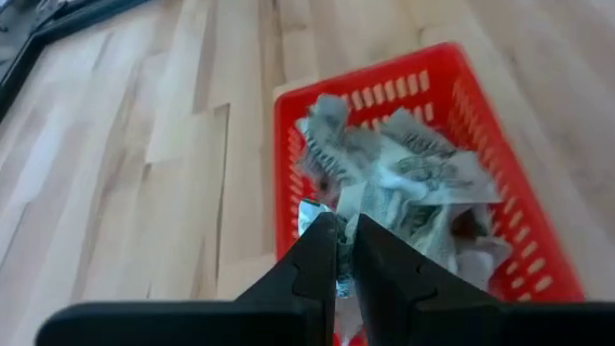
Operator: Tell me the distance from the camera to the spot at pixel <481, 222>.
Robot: 6.7 inches.
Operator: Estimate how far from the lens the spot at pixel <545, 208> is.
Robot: 7.4 inches.
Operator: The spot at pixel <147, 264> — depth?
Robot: It's roughly 10.4 inches from the lens.
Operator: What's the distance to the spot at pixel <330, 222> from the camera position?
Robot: Approximately 3.9 inches.
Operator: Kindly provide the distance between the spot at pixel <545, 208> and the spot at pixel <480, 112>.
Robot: Best guess: 2.6 inches.
